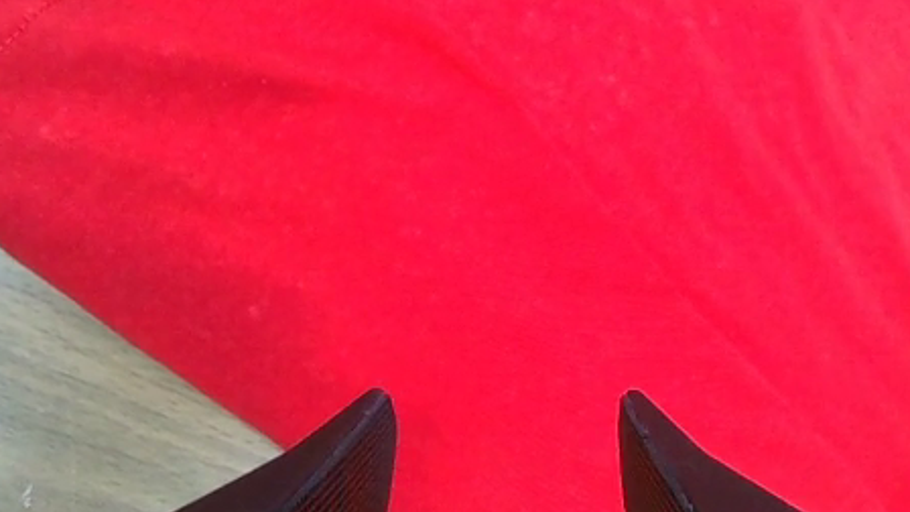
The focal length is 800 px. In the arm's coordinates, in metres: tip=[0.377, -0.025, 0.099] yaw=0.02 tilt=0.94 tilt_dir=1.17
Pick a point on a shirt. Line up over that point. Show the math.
Shirt: at (653, 76)
Going straight down, the gripper lands at: (372, 369)
Gap right in the picture: about 0.094 m
Gap up in the picture: about 0.089 m
Picture right, in the arm's axes = (cos(yaw), sin(yaw)) = (cos(0.02), sin(0.02)) = (1.000, 0.020)
Picture up, in the arm's axes = (-sin(yaw), cos(yaw)) = (-0.020, 1.000)
Move = gap right * picture right + gap up * picture up = 0.094 * (1.000, 0.020) + 0.089 * (-0.020, 1.000) = (0.092, 0.091) m
Target = tip + move = (0.377, -0.025) + (0.092, 0.091) = (0.469, 0.066) m
Distance to move = sqrt(0.092^2 + 0.091^2) = 0.129 m
Lined up to begin with (within 0.02 m)? 0.129 >= 0.02, so no
